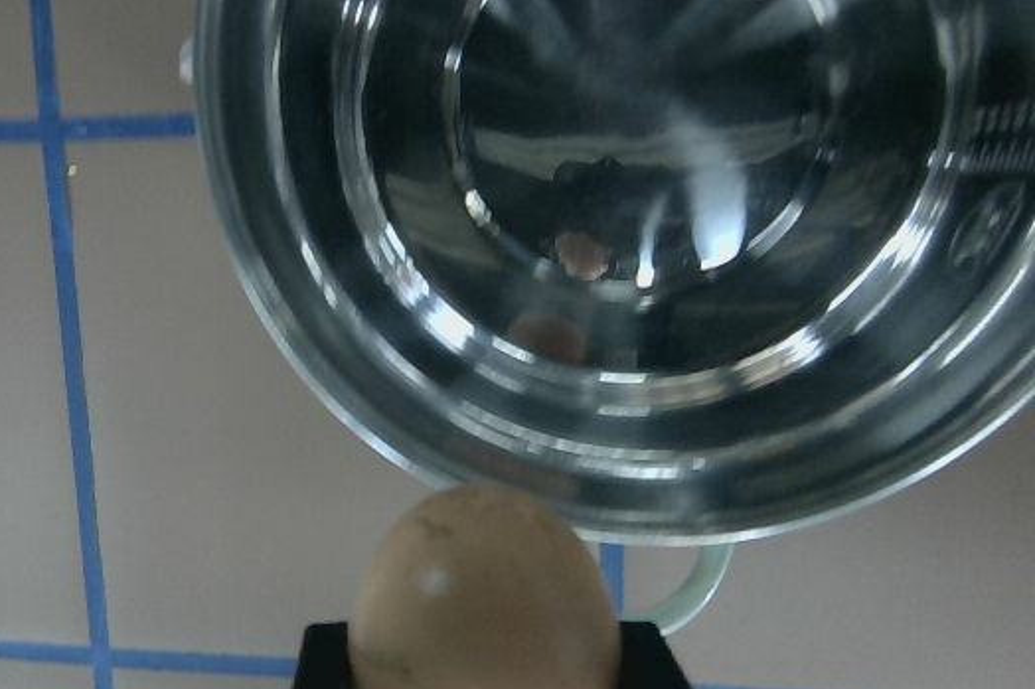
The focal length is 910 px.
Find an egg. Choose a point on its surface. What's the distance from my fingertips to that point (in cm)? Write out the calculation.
Where the fingertips would meet: pixel (479, 676), depth ≈ 16.0 cm
Egg: pixel (484, 626), depth ≈ 13.8 cm
Ahead = object depth - fingertip depth = 13.8 - 16.0 = -2.2 cm
Right of the fingertips ≈ -0.1 cm
Down from the fingertips ≈ -1.6 cm
Distance = √(ahead² + right² + down²) = √((-2.2)² + (-0.1)² + (-1.6)²) = 2.7 cm
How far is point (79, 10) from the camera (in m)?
0.383
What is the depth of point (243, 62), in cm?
25.4
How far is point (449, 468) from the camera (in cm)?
26.3
